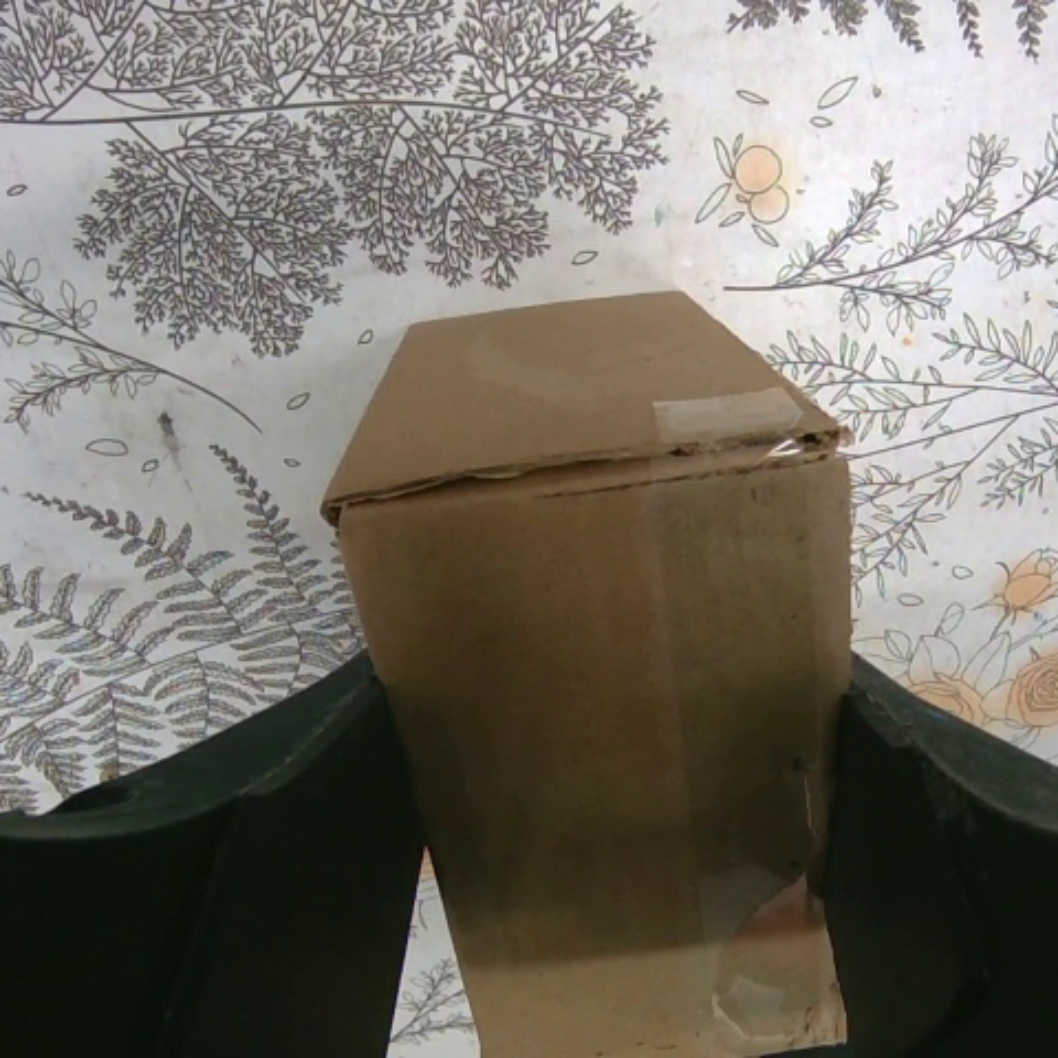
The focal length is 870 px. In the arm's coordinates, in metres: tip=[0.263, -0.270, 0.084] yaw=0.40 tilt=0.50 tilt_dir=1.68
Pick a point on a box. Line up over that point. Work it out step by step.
Box: at (589, 512)
Going straight down, the gripper lands at: (620, 641)
Error right in the picture: about -0.009 m
Error up in the picture: about 0.038 m
Picture right, in the arm's axes = (cos(yaw), sin(yaw)) = (cos(0.40), sin(0.40)) = (0.921, 0.389)
Picture up, in the arm's axes = (-sin(yaw), cos(yaw)) = (-0.389, 0.921)
Move = error right * picture right + error up * picture up = -0.009 * (0.921, 0.389) + 0.038 * (-0.389, 0.921) = (-0.023, 0.031) m
New position = tip + move = (0.263, -0.270) + (-0.023, 0.031) = (0.240, -0.239) m
Length of the move = sqrt((-0.023)^2 + 0.031^2) = 0.039 m
Lined up before the move (within 0.02 m)? 0.039 >= 0.02, so no
